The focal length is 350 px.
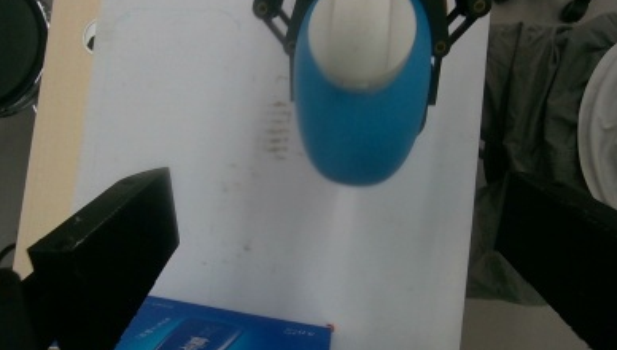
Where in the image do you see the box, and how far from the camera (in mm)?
[225,338], 347 mm

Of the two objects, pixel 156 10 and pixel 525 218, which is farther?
pixel 156 10

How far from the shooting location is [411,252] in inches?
15.92

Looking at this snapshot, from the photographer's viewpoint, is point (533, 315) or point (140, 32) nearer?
point (140, 32)

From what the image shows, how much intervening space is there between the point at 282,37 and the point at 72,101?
0.437 metres

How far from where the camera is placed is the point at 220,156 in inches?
17.00

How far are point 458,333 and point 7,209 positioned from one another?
1461 millimetres

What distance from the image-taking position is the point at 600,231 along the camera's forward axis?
0.219 ft

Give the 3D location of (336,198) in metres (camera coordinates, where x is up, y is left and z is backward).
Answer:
(-0.027, -0.033, -0.415)

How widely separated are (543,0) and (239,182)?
1.134 metres

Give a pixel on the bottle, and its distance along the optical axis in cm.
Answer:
(363, 131), 13.1 cm

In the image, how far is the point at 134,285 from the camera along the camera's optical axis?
7.7cm

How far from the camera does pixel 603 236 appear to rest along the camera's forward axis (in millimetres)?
66

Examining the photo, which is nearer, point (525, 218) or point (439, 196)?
point (525, 218)

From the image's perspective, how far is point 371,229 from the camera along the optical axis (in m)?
0.410

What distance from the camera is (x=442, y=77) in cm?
41.3

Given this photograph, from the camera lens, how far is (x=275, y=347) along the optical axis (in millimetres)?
342

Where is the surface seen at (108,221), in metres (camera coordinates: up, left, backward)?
(-0.009, 0.040, -0.068)

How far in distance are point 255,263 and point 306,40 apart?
341 millimetres
